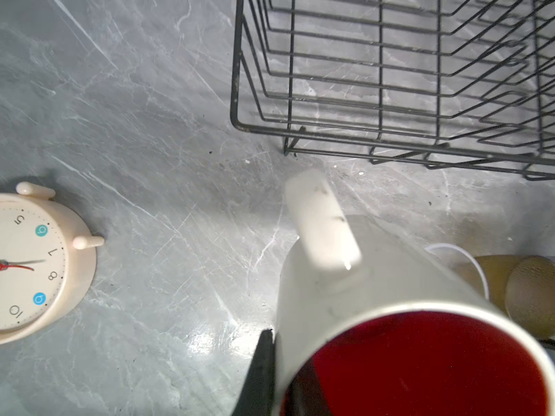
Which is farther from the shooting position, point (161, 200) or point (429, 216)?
point (429, 216)

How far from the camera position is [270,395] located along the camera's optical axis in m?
0.065

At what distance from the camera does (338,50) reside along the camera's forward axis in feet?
0.981

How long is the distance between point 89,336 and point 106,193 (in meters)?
0.141

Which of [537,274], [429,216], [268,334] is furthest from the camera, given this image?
[429,216]

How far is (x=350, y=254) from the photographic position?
73 millimetres

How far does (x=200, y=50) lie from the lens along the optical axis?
28.2 centimetres

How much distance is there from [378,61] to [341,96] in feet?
0.236

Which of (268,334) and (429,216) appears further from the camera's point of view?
(429,216)

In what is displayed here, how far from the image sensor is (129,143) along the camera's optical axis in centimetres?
26.6

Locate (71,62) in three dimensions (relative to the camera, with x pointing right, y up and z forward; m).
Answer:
(-0.230, 0.153, 0.267)

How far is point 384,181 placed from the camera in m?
0.291

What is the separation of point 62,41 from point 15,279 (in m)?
0.242

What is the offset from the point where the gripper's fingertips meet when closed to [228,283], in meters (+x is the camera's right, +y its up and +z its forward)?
(-0.057, -0.028, 0.170)

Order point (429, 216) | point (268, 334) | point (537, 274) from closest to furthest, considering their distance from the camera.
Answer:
point (268, 334) < point (537, 274) < point (429, 216)

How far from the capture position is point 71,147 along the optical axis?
0.260 m

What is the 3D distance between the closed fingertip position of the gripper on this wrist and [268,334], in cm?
1.0

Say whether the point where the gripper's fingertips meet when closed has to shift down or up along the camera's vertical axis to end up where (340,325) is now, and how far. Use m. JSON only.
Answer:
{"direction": "up", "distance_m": 0.022}

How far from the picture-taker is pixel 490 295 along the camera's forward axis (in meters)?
0.221

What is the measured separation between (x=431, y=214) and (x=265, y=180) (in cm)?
21.7

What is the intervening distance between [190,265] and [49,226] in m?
0.128

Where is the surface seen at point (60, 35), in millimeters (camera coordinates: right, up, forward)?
(-242, 182, 268)

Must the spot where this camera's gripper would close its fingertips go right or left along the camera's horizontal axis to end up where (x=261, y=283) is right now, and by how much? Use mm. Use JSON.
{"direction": "left", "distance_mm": 20}

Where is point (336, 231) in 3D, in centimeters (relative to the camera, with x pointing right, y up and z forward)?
(1.9, -0.7, 7.6)

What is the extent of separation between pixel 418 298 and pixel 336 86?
291mm

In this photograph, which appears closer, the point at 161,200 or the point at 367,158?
the point at 161,200

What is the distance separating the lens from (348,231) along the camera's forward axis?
0.076m
